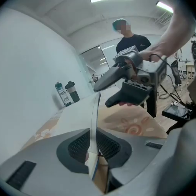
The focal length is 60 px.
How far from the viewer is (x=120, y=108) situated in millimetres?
200

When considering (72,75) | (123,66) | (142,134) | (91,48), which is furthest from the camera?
(91,48)

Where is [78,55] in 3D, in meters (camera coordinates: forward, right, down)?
(1.705, -0.694, -1.517)

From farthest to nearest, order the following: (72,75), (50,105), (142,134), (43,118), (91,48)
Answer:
(91,48)
(72,75)
(50,105)
(43,118)
(142,134)

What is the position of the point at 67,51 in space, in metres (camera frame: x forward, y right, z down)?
(1.010, -0.684, -1.075)

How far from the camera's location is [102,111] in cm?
22.5

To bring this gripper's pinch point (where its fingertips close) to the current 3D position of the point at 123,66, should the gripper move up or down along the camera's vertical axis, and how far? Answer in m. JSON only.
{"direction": "up", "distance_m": 0.128}

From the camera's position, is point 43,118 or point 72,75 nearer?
point 43,118

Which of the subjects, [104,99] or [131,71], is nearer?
[131,71]

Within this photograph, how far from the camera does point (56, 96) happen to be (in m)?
0.507

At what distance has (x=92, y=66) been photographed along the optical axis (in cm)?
291.8

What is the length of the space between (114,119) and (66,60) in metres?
1.224

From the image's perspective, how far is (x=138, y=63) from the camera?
10.6cm

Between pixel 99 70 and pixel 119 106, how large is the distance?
323.4 centimetres

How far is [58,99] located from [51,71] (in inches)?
13.90

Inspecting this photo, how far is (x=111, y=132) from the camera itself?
8.2 centimetres

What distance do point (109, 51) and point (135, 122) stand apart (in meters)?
2.665

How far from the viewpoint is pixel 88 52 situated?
2042 millimetres

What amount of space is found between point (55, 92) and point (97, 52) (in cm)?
270.8

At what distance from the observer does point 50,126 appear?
0.247m

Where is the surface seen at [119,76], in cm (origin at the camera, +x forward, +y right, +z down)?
(12.2, 4.9, -4.7)

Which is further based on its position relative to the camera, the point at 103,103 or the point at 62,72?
the point at 62,72

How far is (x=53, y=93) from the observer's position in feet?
1.548

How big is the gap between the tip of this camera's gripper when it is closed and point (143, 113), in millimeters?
131

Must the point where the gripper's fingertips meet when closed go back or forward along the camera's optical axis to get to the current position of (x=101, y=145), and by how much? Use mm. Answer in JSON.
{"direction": "back", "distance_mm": 23}

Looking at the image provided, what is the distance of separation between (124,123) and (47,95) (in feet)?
1.929

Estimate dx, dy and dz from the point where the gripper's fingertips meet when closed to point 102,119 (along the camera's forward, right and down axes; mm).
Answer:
(73, 16, 17)
